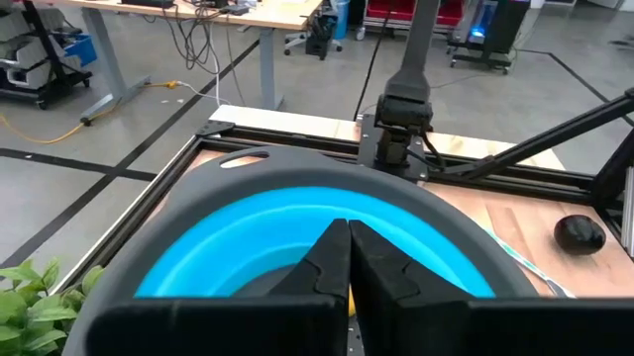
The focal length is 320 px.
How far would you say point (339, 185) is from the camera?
214mm

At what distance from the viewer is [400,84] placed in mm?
505

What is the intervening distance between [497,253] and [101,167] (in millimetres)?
2225

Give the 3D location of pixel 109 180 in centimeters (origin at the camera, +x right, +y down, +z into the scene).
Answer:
(-120.3, -0.3, 181.9)

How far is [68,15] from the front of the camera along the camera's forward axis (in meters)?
2.85

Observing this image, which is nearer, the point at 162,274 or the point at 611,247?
the point at 162,274

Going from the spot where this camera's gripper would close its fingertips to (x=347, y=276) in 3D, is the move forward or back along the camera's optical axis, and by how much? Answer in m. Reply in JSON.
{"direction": "back", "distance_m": 0.041}

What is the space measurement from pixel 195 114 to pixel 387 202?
8.180 ft

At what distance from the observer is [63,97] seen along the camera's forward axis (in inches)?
98.24

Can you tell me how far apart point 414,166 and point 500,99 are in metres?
2.85

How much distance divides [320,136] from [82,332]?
55.8 centimetres

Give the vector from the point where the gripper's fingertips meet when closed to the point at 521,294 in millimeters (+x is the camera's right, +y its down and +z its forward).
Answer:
(86, 35, 42)

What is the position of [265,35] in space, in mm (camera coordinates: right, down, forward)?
(-359, -977, 2135)

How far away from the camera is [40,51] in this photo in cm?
227.5

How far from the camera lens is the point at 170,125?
7.537 feet

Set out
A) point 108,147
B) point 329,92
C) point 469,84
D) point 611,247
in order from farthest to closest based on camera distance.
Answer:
point 469,84, point 329,92, point 108,147, point 611,247

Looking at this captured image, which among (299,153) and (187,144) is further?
(187,144)

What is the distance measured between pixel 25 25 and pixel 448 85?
11.073 ft

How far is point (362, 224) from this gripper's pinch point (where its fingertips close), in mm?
11

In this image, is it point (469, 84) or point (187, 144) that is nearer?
point (187, 144)

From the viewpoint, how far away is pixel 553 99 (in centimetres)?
298.8

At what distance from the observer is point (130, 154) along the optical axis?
6.616 feet

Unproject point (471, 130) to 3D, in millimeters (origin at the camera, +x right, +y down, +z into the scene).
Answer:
(1160, -392, 2448)

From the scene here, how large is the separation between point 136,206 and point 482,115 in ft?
9.11

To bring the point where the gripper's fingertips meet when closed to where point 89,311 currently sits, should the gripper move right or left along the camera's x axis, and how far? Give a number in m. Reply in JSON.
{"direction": "left", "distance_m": 0.104}

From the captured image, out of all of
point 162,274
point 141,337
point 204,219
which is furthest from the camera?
point 204,219

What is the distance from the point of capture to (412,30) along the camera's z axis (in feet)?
1.72
